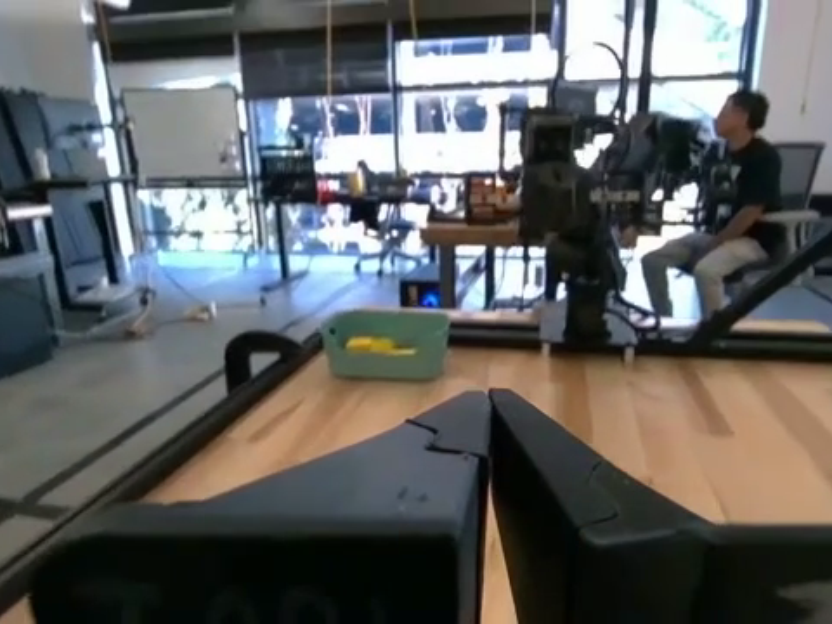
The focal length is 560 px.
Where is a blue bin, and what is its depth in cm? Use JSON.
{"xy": [370, 363], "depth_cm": 67.7}
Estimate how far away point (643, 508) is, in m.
0.061
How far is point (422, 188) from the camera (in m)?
4.450
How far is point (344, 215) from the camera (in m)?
4.779
